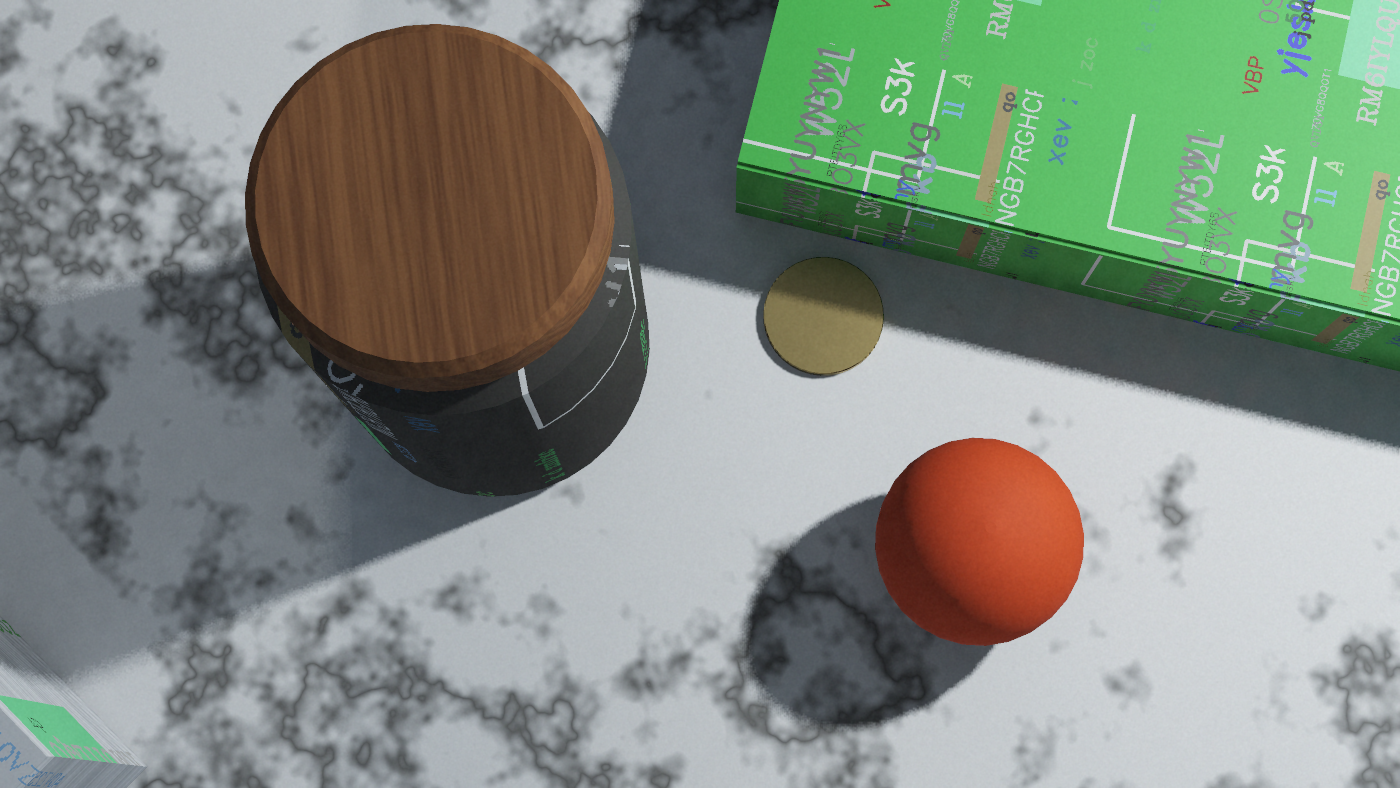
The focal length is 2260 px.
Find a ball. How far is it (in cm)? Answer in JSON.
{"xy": [979, 541], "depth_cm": 41.4}
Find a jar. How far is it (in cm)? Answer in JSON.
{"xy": [453, 256], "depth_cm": 34.7}
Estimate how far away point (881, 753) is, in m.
0.446
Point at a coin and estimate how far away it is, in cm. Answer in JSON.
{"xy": [823, 316], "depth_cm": 46.1}
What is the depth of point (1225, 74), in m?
0.437
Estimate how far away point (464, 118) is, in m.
0.351
